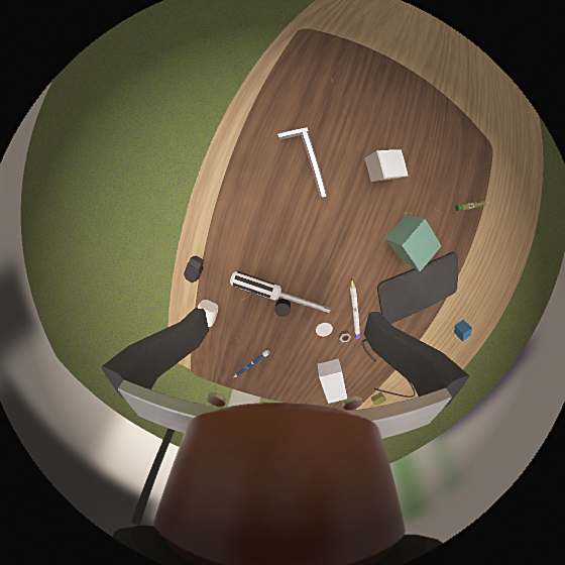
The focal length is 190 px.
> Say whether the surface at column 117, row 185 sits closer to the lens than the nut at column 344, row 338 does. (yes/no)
no
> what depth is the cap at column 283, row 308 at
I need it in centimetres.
24.2 centimetres
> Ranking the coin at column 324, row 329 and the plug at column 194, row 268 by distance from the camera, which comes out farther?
the coin
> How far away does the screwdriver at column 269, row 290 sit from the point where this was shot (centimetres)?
22.7 centimetres
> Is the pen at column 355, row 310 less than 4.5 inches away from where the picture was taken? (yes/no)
no
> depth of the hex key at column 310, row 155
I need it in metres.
0.176 metres
